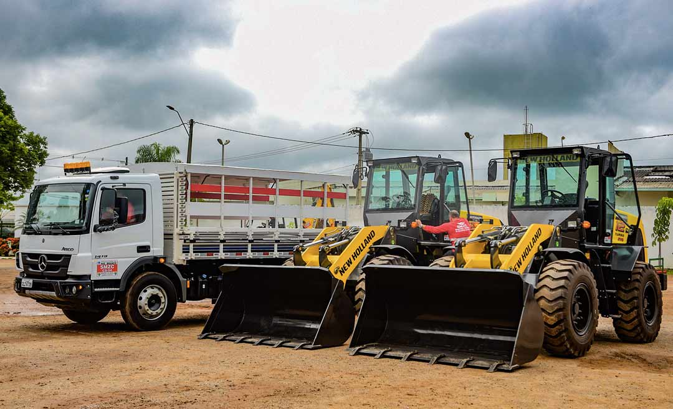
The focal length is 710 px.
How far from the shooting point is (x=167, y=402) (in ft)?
21.5

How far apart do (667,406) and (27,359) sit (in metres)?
7.59

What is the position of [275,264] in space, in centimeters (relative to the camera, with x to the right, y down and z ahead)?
(-122, 119, 1413)

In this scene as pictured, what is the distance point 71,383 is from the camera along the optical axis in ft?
24.8

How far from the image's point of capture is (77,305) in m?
11.8

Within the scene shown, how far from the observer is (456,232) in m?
12.1

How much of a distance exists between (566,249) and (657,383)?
2.49 m

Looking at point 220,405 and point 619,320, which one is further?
point 619,320

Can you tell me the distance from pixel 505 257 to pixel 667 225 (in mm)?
21191

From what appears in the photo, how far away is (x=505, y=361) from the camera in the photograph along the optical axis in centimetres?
818

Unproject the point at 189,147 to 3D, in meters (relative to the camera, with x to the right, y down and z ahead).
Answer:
(-7.71, -2.98, 36.97)

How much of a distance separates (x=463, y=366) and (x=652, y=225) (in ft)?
78.1

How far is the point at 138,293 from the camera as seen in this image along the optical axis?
1205 centimetres

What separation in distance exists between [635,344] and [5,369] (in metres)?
8.88

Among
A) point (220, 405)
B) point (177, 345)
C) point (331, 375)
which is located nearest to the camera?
point (220, 405)

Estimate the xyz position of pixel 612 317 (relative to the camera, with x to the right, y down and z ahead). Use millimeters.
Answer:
(4192, 1715, 10719)

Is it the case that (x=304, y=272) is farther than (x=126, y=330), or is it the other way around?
(x=126, y=330)

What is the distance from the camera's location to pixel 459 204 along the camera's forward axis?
1322 centimetres

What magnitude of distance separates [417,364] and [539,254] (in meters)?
2.58

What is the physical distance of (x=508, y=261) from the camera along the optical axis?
905 cm

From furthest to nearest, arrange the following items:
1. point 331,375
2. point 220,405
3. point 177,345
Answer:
1. point 177,345
2. point 331,375
3. point 220,405

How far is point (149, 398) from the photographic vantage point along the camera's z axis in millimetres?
6719

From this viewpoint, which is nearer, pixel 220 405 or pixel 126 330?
pixel 220 405
